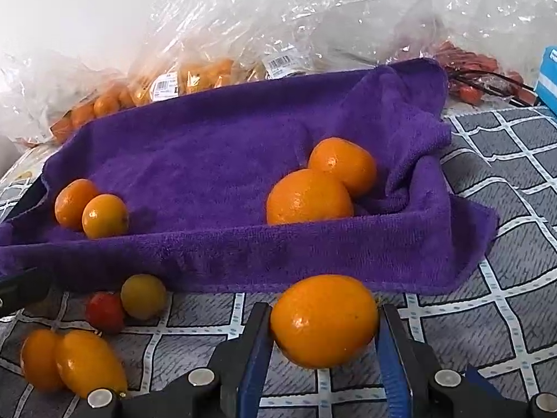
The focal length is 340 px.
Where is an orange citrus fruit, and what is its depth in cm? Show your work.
Location: (341, 158)
Endpoints: (317, 145), (374, 183)
Size in the image = √((374 - 317)² + (183 - 145)²) = 69 px
True size ≈ 4.0 cm
Depth = focal length · true size / size in the image = 340 · 4.0 / 69 = 19.7 cm
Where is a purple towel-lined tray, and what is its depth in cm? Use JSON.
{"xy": [193, 165], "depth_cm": 26.3}
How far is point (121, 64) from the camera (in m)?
0.44
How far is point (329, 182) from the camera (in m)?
0.16
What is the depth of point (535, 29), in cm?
31.2
